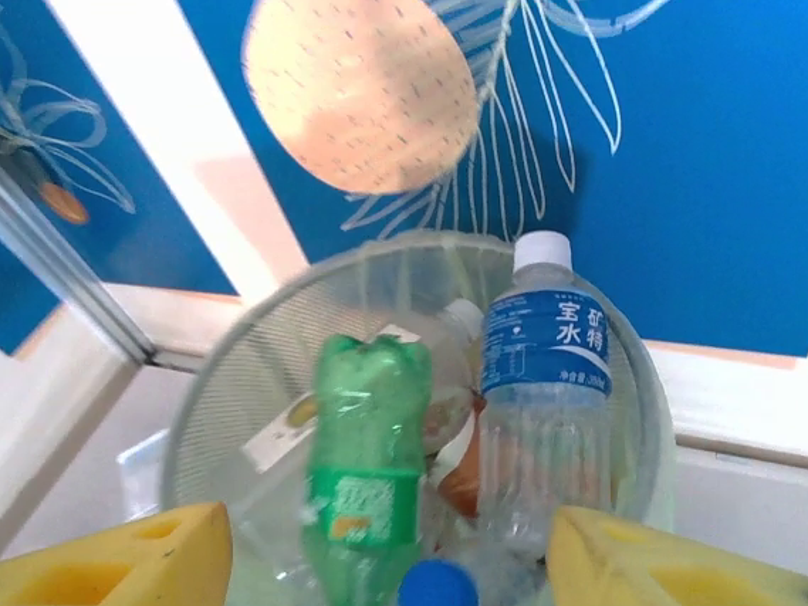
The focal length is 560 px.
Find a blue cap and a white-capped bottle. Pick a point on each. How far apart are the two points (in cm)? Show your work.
Blue cap: at (438, 598), depth ≈ 22.4 cm
White-capped bottle: at (546, 403), depth ≈ 24.9 cm
Difference in the image plane ≈ 9.1 cm
Depth difference = 24.9 - 22.4 = 2.5 cm
Straight-line distance = √(difference in the image plane² + depth difference²) = √(9.1² + 2.5²) = 9.4 cm
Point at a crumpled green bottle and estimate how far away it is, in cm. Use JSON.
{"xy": [365, 474], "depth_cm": 25.2}
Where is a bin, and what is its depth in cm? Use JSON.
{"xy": [236, 403], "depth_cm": 35.4}
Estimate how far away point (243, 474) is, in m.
0.311
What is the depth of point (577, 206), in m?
0.382
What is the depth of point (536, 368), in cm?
25.6
